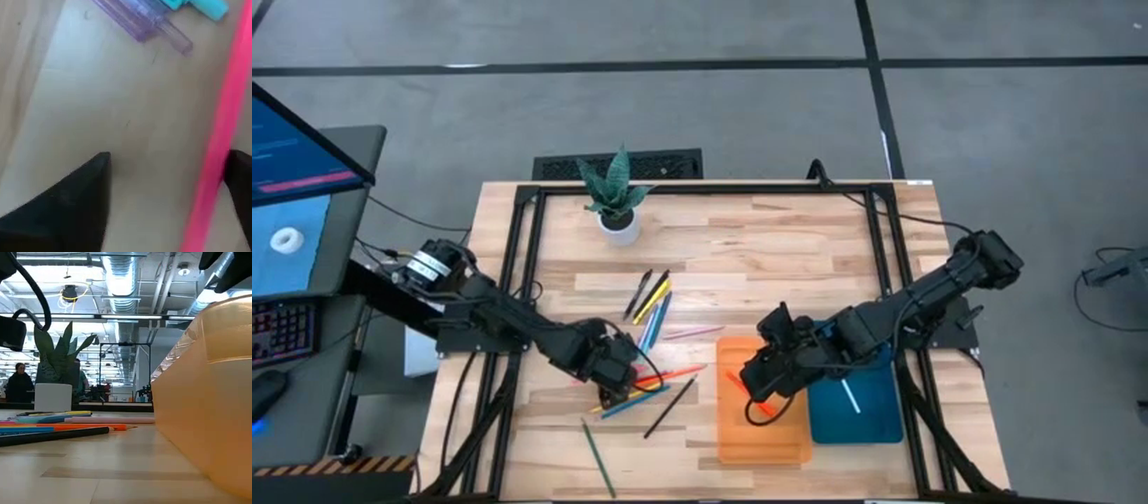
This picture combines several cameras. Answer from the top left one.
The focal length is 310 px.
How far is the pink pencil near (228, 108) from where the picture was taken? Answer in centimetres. 9.2 cm
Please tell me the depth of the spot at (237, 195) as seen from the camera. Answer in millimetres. 97 mm
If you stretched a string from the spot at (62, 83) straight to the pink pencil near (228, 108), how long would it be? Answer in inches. 2.0 in
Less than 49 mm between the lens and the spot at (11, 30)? no
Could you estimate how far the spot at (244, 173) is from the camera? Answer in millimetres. 91 mm
